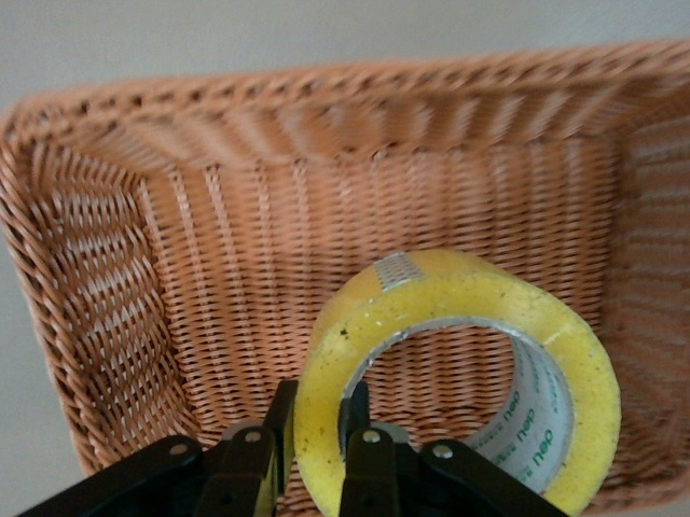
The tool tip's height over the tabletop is 103 millimetres.
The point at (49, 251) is 51 millimetres above the tabletop.
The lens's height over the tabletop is 243 millimetres.
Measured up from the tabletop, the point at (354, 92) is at 56 millimetres.
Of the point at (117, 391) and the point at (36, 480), the point at (117, 391) is higher.
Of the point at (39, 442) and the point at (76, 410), the point at (39, 442) is lower.
